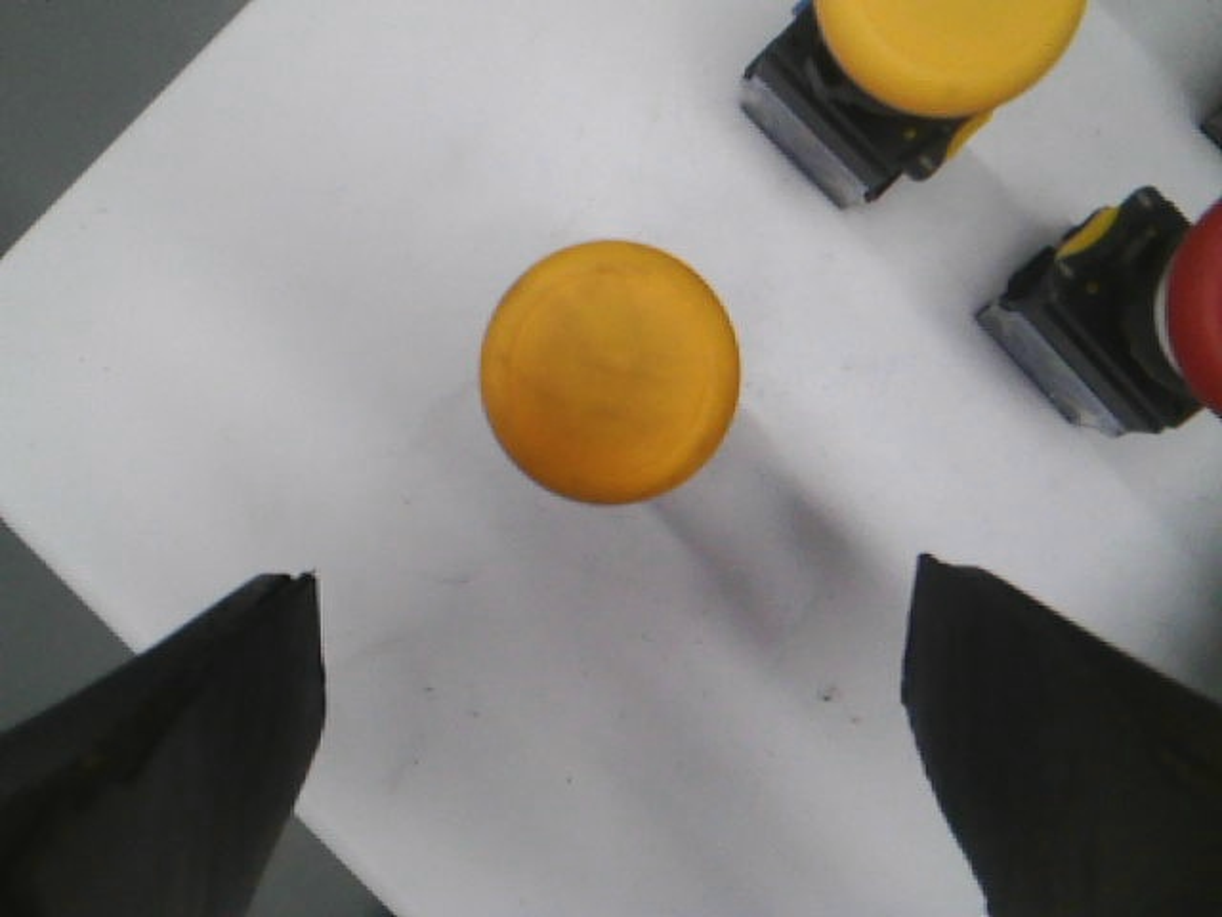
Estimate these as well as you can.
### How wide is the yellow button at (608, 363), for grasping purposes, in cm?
3.7

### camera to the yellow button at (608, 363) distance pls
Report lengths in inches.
5.3

